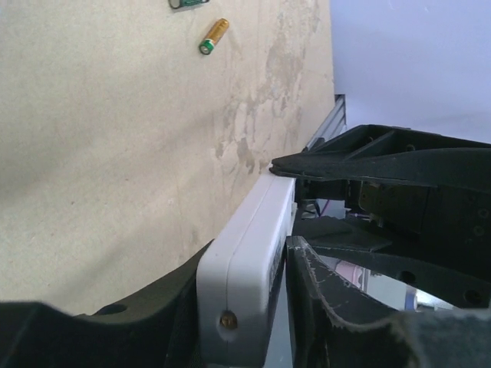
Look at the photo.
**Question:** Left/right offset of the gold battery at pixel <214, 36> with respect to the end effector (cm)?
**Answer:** 4.5 cm to the left

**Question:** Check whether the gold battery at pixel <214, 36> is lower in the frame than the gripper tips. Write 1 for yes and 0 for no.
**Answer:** 0

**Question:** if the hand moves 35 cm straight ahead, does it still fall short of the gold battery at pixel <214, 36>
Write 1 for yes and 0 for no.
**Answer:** 0

